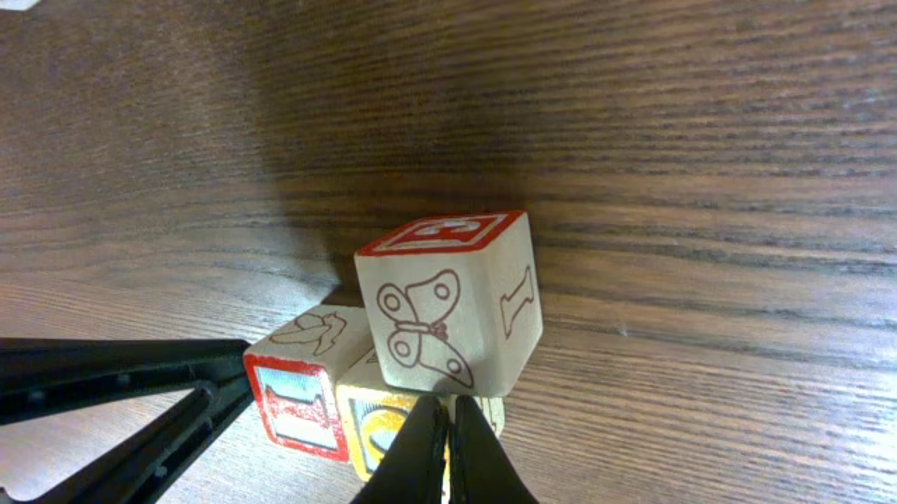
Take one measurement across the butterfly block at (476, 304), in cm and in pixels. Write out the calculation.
Actual span ≈ 3.9 cm
Edges: (370, 320), (538, 296)
Span in the image = √((538 - 370)² + (320 - 296)²) = 170 px
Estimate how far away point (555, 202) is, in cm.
10.2
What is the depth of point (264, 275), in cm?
15.2
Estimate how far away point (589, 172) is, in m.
0.097
